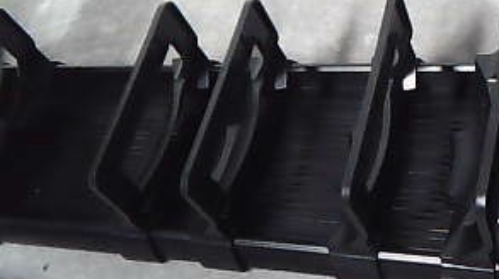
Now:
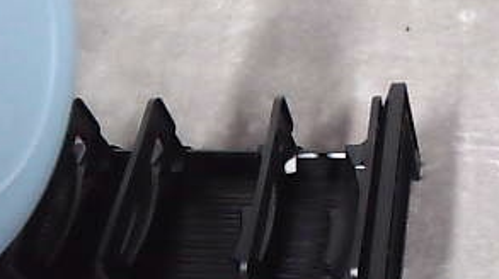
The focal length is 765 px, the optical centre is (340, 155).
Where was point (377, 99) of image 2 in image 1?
out of view
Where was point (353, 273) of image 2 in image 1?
[480, 207]
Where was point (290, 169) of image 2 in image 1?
[409, 85]
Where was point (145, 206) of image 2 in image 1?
[244, 126]
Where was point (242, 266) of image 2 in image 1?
[343, 196]
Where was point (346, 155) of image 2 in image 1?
[476, 68]
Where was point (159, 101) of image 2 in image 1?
[257, 3]
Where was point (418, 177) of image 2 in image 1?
out of view
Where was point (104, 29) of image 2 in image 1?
out of view
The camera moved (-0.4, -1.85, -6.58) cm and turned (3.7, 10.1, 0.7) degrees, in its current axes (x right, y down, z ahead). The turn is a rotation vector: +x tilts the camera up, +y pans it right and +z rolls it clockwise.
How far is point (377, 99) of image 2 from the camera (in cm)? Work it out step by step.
Same point in image 1: out of view, so can't triangulate
Estimated depth ~ 39.1 cm
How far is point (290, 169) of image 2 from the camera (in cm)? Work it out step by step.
Same point in image 1: (409, 85)
Lens distortion: small
With the camera's turn undone = (409, 85) rotated by (-3.7, -10.1, -0.7) degrees = (273, 135)
Disparity in y = 135 - 169 = -34 px
Pixels from centre = 135 - 155 = -20 px
Depth = (focal length * move down - pixels from centre * move ahead) / disparity = (765 * (-1.85) - (-20) * (-6.58)) / (-34) = (-1415.25 - 131.6) / (-34) = -1546.85 / (-34) = 45.5 cm
